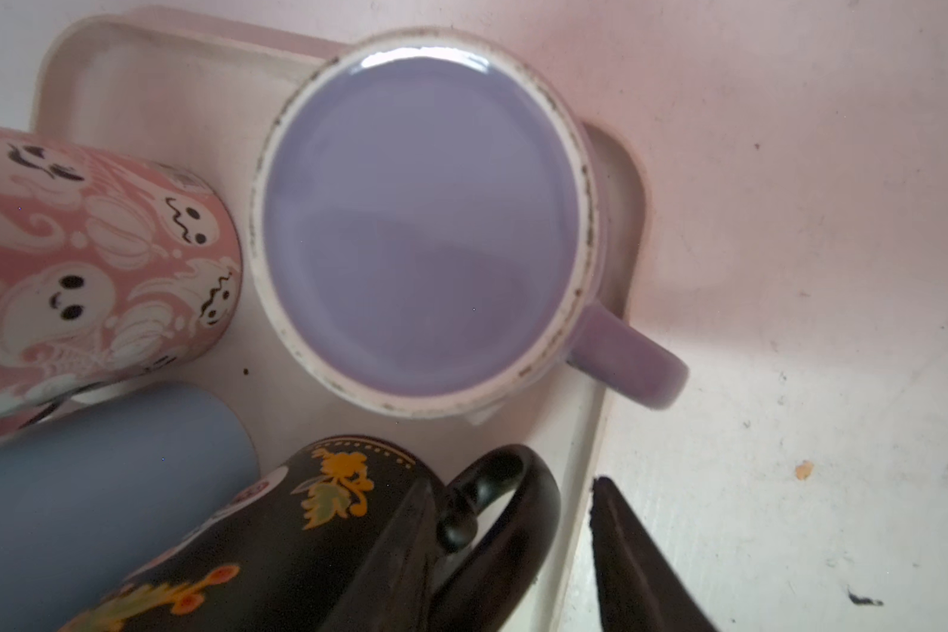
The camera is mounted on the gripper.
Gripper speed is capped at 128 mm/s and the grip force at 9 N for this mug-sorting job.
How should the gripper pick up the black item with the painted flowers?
Gently, by its curved handle.
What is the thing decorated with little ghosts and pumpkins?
It looks like a pink cup or mug with a Halloween pattern, lying on its side.
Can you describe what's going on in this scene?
Several pieces of drinkware are gathered on a pale tray set on a whitish surface, seen from above. A purple mug sits upside down, with a ghost-patterned pink piece, a plain blue-grey cylinder and a black floral mug nearby. Two dark gripper fingers reach in from the bottom edge.
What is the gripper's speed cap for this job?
The gripper's speed is capped at 128 mm/s.
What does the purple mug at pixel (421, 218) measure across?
Just about 7.1 centimeters.
